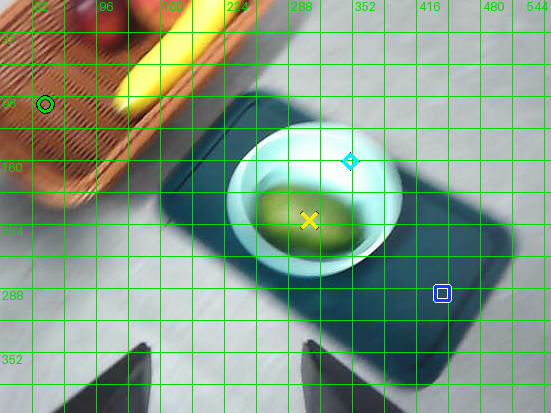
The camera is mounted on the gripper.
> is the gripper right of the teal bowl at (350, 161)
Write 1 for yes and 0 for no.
0
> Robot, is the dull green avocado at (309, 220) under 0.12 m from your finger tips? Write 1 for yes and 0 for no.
0
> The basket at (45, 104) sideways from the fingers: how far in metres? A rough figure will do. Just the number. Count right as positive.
-0.17
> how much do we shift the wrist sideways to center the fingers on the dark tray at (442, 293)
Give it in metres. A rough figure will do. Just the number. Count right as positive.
0.17
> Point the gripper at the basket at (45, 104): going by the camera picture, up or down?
up
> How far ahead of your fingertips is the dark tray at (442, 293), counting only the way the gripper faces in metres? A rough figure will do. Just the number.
0.25
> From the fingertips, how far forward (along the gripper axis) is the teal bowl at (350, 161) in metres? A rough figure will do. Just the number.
0.28
